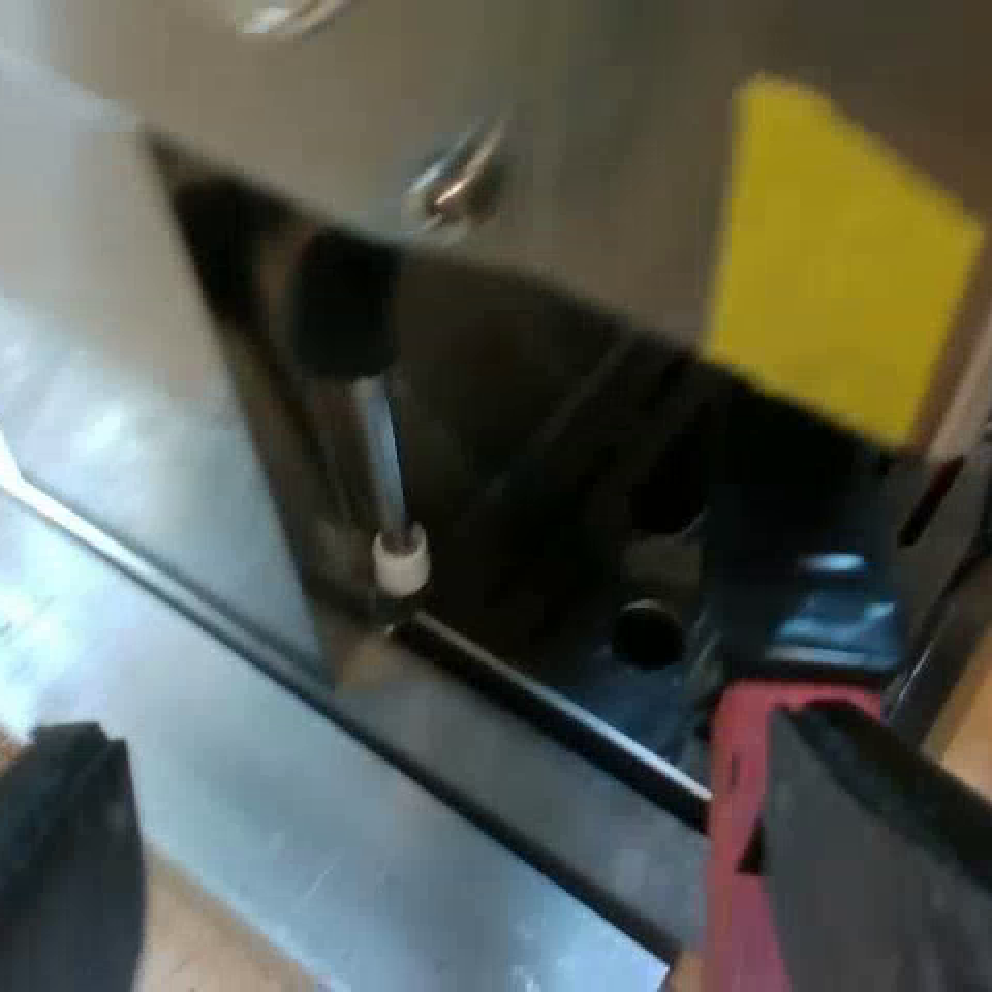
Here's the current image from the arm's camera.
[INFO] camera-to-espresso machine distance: 16 centimeters
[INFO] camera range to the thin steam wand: 26 centimeters
